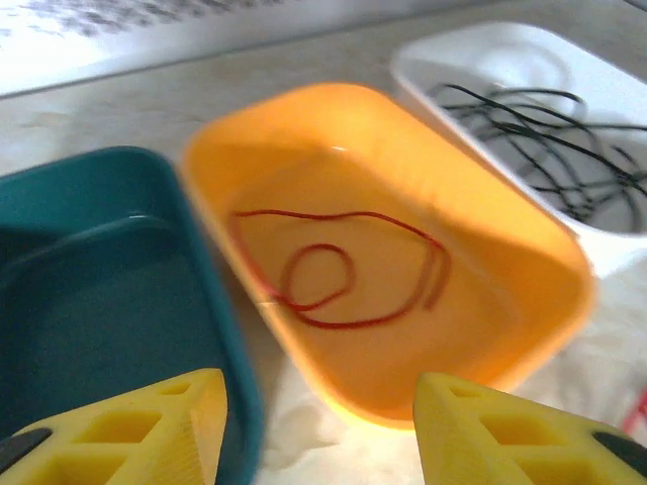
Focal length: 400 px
Question: With 12 o'clock as straight ahead, which is closer to the direction of the white tray located at 481,56 for a viewer at the camera looking where it looks: 3 o'clock or 9 o'clock?
Answer: 3 o'clock

Question: If the teal bin located at 115,307 slid sideways at a constant speed, which way, left or right, would get it out of the photo sooner?
Answer: left

